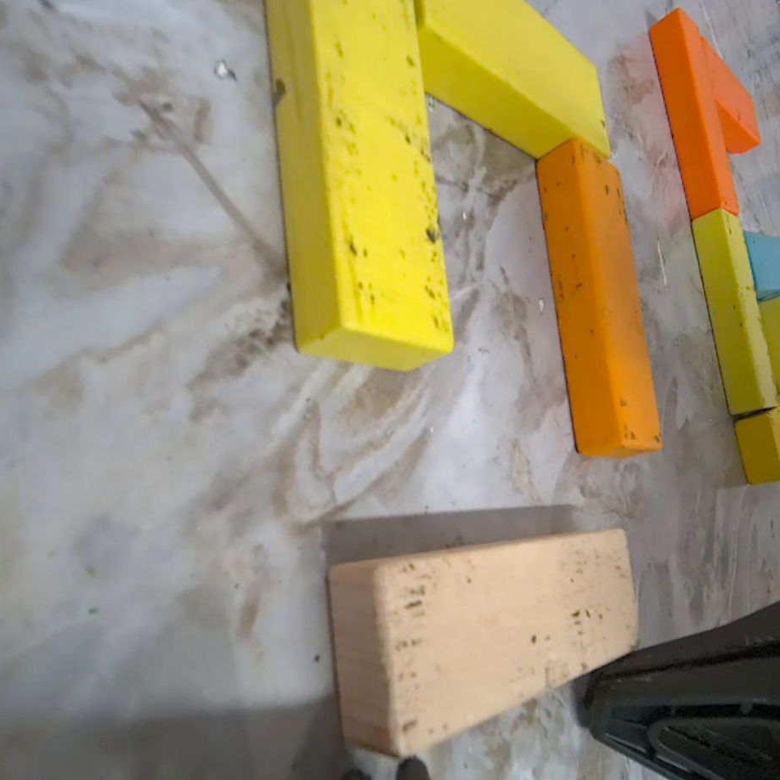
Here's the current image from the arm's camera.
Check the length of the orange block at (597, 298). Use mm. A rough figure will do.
89
